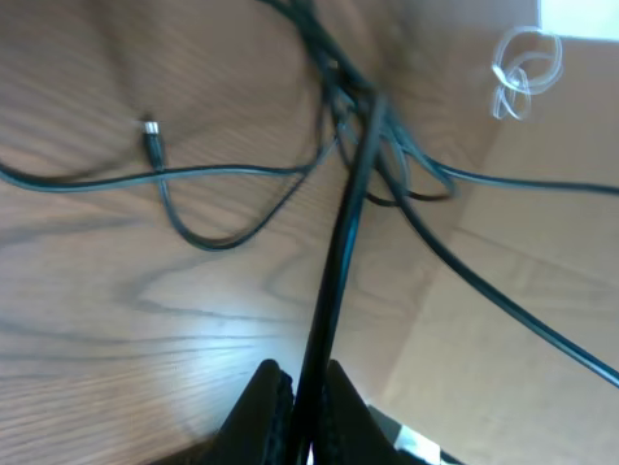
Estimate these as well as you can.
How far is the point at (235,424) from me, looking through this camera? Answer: Relative to the camera, the point at (235,424) sits at a depth of 65 mm.
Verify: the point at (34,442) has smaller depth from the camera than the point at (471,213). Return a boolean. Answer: true
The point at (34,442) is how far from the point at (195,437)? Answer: The vector from the point at (195,437) to the point at (34,442) has a length of 155 mm.
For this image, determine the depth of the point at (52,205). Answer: The distance between the lens and the point at (52,205) is 193 mm.
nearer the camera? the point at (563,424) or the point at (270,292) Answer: Looking at the point at (563,424) and the point at (270,292), the camera sits closer to the point at (270,292).
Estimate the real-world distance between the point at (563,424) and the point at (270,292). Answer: The point at (563,424) and the point at (270,292) are 677 mm apart.
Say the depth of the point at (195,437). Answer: The depth of the point at (195,437) is 363 mm.
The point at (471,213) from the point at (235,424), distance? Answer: The straight-line distance between the point at (471,213) and the point at (235,424) is 864 mm.
